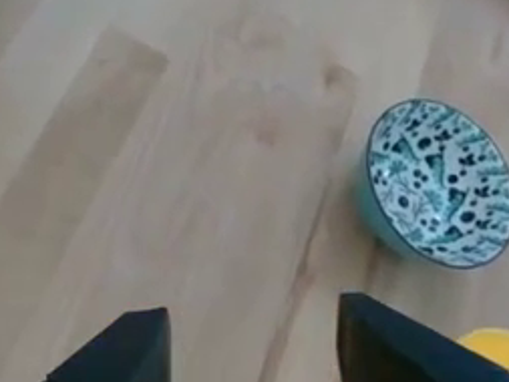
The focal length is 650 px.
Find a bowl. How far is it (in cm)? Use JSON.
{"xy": [435, 179], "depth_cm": 48.1}
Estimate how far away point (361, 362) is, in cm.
9.3
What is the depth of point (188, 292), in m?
0.398
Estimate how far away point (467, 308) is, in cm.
46.7
